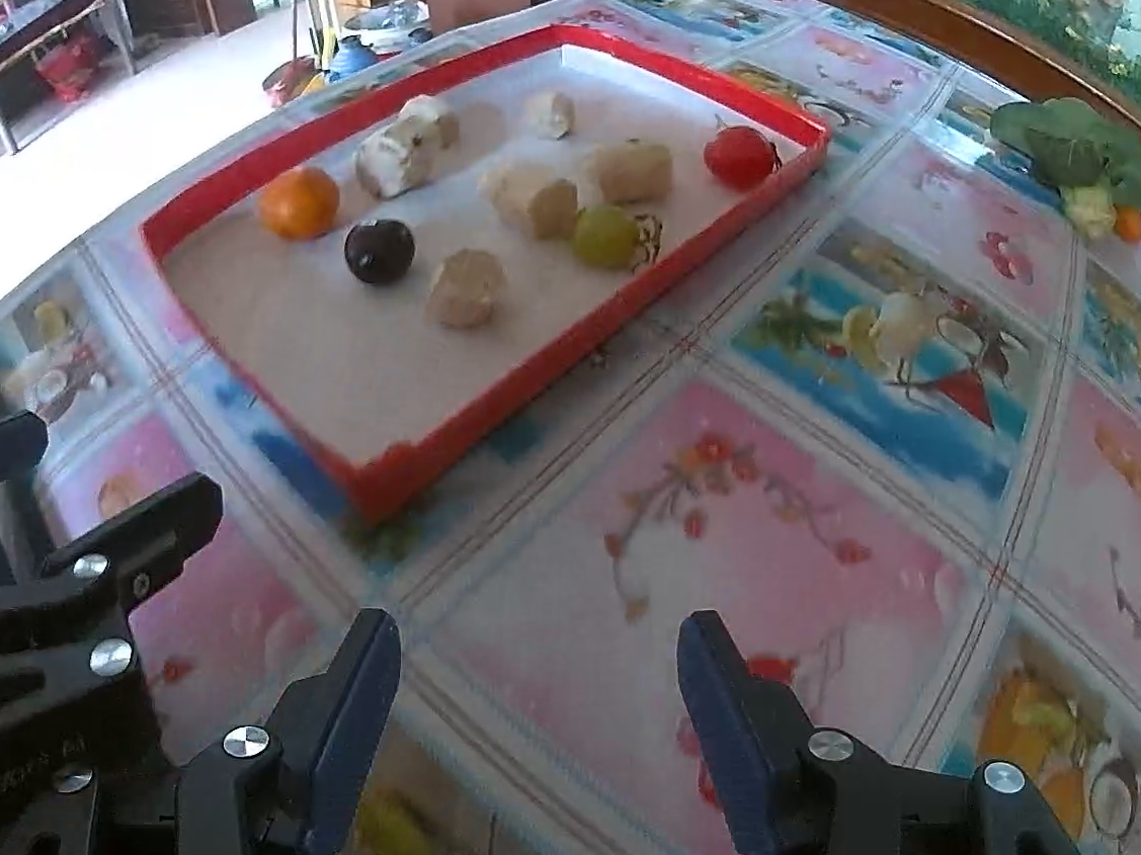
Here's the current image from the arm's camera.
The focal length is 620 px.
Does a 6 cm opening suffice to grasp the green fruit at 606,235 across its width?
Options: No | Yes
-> Yes
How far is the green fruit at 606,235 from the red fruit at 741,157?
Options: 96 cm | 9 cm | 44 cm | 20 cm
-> 9 cm
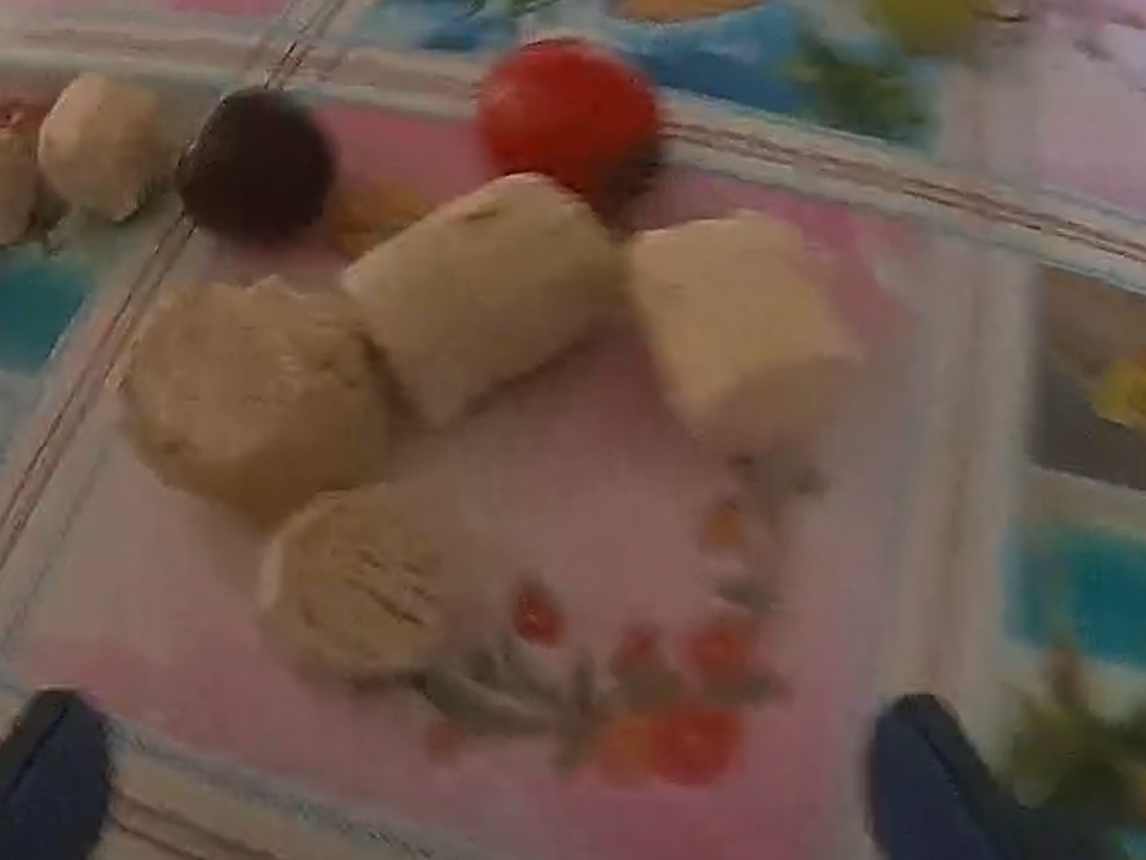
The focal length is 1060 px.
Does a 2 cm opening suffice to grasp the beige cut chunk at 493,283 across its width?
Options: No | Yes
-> No
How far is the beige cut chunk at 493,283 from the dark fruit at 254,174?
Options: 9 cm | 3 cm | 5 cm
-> 5 cm
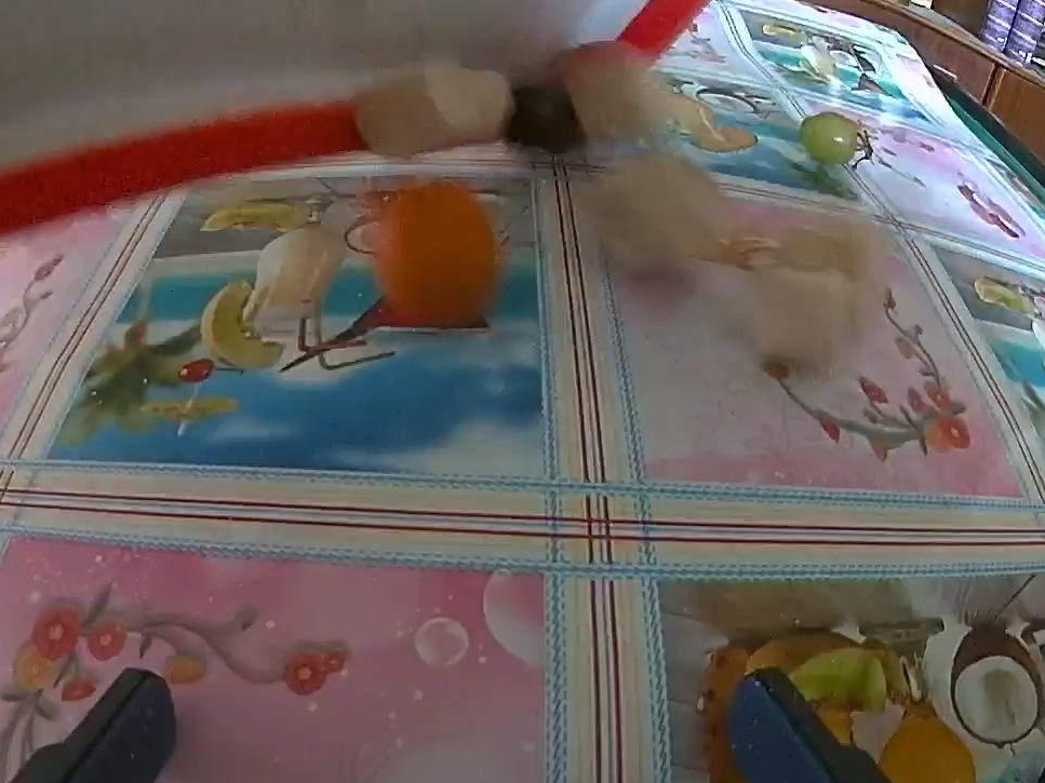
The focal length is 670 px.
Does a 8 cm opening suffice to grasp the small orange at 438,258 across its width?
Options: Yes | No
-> Yes
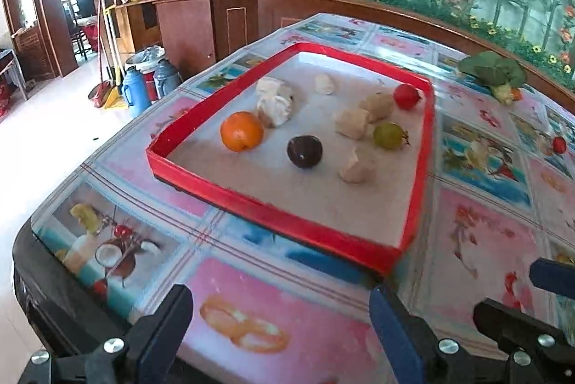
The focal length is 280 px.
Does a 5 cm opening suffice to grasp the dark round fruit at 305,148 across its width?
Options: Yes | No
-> Yes
